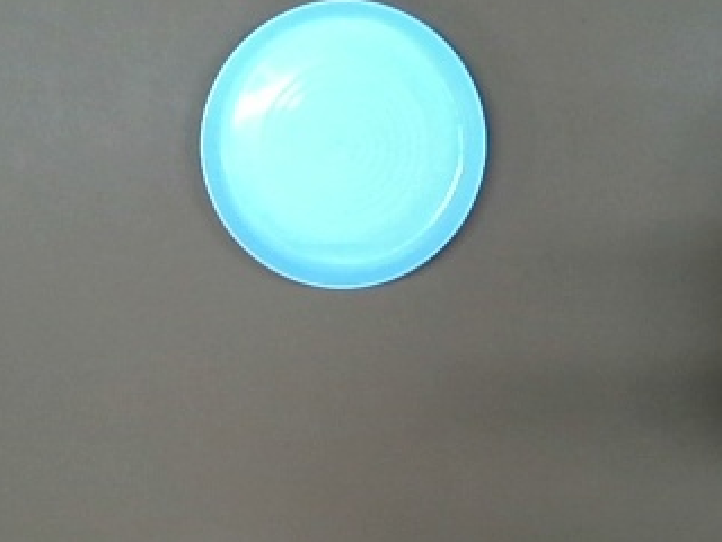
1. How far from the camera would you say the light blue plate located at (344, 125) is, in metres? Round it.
0.58 m.
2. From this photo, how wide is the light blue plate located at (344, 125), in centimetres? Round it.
18 cm.
